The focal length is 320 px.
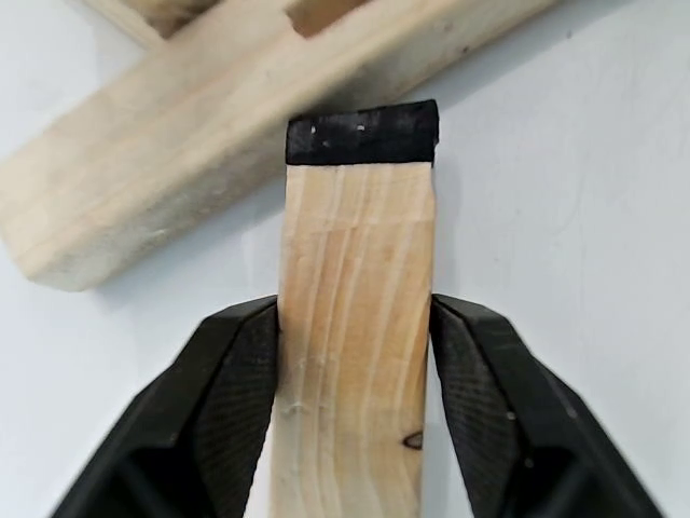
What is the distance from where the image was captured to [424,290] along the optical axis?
0.08 metres

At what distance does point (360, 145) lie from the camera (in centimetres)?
8.1

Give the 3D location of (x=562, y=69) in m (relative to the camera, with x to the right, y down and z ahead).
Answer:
(0.062, -0.063, 0.096)

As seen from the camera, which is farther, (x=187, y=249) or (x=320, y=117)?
(x=187, y=249)

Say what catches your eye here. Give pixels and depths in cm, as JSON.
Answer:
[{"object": "held bar", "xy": [356, 271], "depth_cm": 8.2}]

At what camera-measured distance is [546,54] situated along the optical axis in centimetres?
9.7

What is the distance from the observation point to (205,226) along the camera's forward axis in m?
0.11

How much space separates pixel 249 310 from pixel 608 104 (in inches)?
4.56

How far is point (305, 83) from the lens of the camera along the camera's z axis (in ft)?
0.27

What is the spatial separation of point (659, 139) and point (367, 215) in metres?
0.09

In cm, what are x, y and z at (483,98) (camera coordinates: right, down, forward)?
(3.9, -5.5, 9.8)

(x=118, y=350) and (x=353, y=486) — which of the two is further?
(x=118, y=350)

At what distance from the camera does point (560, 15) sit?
0.10m

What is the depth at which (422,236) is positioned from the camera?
0.264ft

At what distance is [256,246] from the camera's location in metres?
0.10

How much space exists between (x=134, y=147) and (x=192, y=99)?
2.0 centimetres

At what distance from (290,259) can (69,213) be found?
0.204 ft
